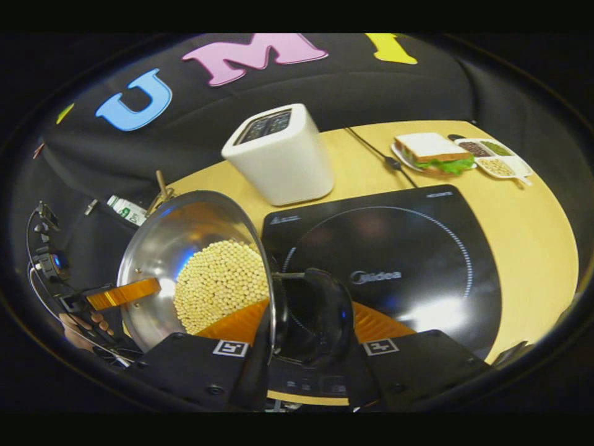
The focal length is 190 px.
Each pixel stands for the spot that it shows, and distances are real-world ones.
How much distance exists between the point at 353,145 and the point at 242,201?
0.934 ft

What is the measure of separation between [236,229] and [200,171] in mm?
618

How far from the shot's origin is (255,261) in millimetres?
202

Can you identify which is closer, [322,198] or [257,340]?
[257,340]

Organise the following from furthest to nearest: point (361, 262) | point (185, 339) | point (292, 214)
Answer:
1. point (292, 214)
2. point (361, 262)
3. point (185, 339)

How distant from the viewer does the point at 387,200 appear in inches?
8.01

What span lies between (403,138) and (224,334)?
405 mm

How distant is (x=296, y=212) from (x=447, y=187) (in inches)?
8.44

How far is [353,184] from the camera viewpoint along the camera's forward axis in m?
0.298

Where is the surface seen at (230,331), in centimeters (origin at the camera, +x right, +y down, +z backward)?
(-3.9, 6.9, -8.5)

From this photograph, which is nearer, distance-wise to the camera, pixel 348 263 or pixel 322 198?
pixel 348 263

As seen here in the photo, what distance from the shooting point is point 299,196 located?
0.998ft

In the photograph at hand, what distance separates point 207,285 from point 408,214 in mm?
259

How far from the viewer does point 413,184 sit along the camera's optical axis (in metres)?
0.237

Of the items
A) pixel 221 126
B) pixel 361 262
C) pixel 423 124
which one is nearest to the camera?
pixel 361 262

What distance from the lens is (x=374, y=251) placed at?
0.173 m

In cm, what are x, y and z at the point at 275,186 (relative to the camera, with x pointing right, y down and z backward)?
(-3.4, -6.5, -28.8)

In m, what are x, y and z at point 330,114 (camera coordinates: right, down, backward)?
(0.110, -0.433, -0.534)

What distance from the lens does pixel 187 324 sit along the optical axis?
0.585 ft

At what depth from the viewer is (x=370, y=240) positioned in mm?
181

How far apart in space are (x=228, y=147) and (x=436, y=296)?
0.319m

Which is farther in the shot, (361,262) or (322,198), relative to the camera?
(322,198)

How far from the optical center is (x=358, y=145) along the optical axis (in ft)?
1.181
